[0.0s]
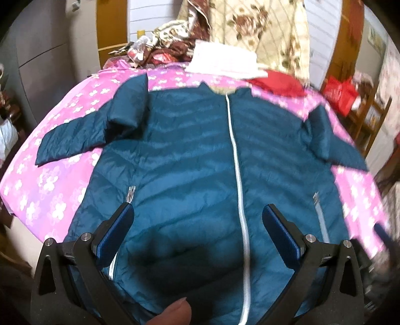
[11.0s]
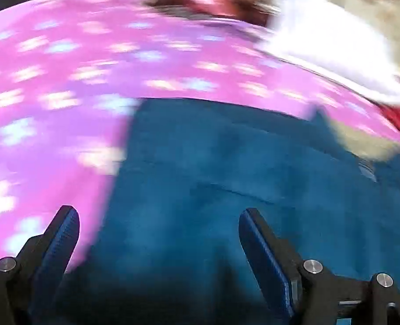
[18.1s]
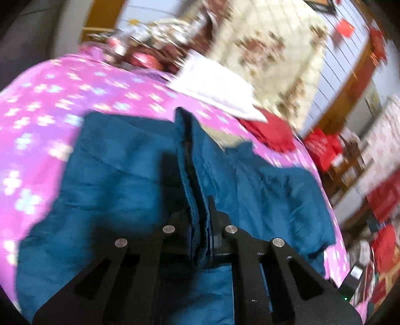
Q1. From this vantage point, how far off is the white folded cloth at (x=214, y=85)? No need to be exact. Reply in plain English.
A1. I'd estimate 24 inches.

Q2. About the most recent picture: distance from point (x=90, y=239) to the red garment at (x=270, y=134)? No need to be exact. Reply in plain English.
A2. ~27 inches

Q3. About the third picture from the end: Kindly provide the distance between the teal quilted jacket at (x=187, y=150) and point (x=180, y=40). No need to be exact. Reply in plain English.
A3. It comes to 36 inches.

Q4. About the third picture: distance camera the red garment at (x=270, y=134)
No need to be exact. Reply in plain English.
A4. I'd estimate 24 inches.

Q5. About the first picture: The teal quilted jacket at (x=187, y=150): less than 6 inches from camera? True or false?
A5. false

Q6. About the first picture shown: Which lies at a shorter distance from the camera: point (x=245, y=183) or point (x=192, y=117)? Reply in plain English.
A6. It looks like point (x=245, y=183) is nearer.

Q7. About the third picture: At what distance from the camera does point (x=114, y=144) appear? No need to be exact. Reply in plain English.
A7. Around 7 inches.

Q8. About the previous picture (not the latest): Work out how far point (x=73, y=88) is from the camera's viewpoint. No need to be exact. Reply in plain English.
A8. Roughly 12 inches from the viewpoint.

